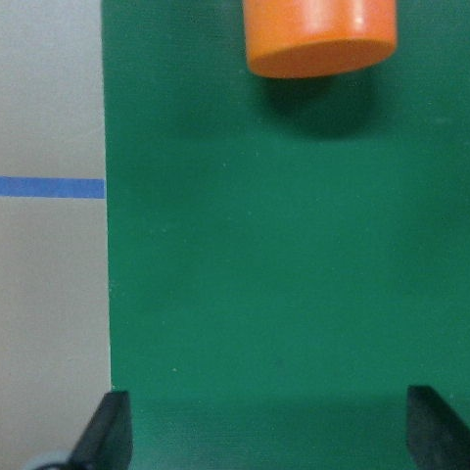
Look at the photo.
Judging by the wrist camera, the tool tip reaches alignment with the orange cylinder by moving up.
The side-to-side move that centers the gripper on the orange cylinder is 0.6 cm right.
